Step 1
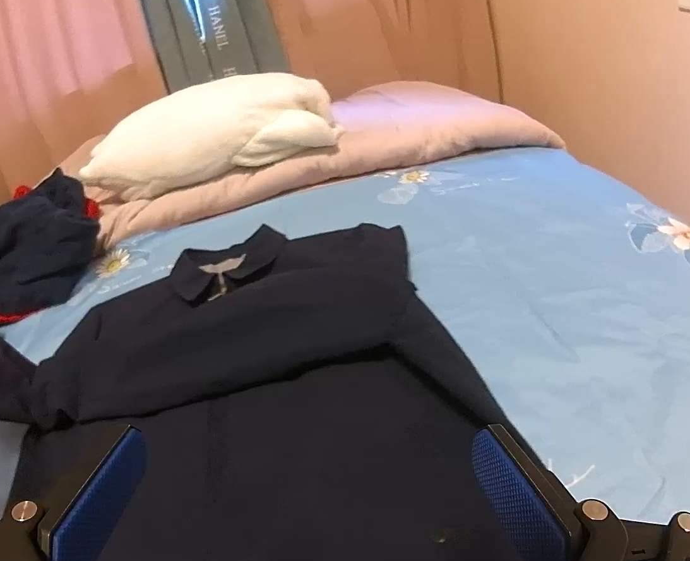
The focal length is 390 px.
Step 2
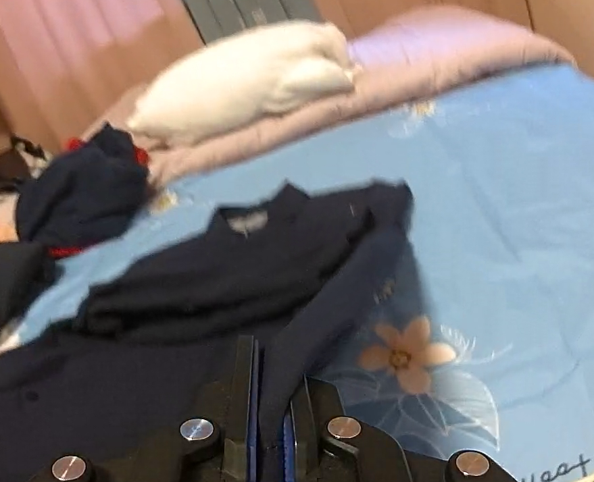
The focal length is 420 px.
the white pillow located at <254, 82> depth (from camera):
86.9 cm
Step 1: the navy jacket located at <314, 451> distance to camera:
28.0 cm
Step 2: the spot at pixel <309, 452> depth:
7.6 cm
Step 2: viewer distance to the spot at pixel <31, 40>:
138.0 cm
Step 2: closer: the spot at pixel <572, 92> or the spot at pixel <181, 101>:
the spot at pixel <572, 92>
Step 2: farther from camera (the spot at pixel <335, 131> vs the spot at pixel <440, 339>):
the spot at pixel <335, 131>
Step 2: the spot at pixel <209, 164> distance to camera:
94.7 cm
